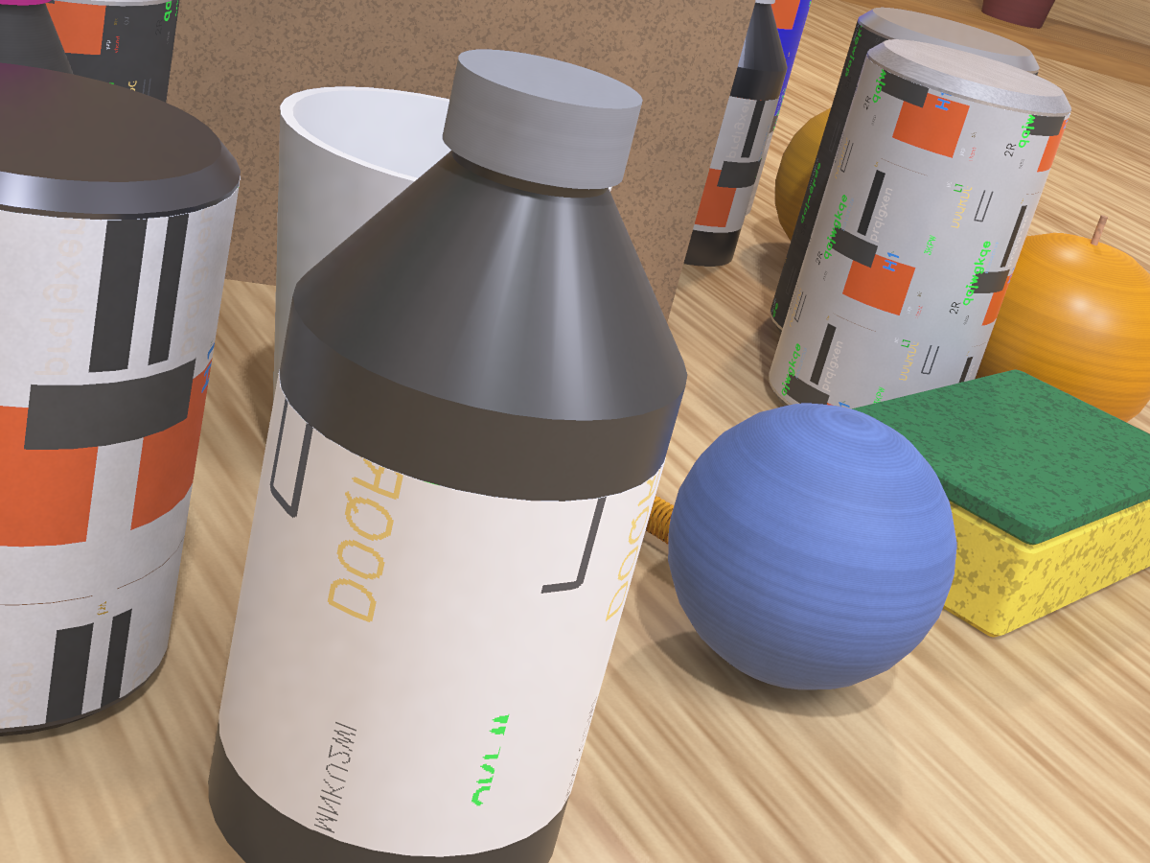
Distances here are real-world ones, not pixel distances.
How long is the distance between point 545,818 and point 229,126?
29.8 cm

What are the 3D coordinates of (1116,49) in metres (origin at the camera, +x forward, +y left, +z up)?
(1.540, -0.506, 0.356)

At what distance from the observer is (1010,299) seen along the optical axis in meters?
0.555

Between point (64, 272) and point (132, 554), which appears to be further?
point (132, 554)

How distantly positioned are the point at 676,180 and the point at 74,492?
0.317 meters

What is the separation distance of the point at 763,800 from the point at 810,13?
1.150 metres

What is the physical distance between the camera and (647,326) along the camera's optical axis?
26.7 cm

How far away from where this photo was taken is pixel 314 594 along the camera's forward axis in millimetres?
269

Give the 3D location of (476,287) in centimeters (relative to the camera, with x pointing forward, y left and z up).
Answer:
(25.2, 1.5, 2.2)

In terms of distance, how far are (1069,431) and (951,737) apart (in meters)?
0.142

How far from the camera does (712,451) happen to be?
37.9cm

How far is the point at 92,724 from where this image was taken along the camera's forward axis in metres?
0.319

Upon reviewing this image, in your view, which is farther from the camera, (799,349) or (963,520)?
(799,349)

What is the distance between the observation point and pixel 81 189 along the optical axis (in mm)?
267

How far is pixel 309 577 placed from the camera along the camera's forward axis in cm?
26.9

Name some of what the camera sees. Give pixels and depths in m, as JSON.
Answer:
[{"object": "can", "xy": [917, 225], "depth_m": 0.508}, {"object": "bottle", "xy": [451, 496], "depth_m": 0.254}]

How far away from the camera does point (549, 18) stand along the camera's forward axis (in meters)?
0.530

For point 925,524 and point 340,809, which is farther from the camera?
point 925,524
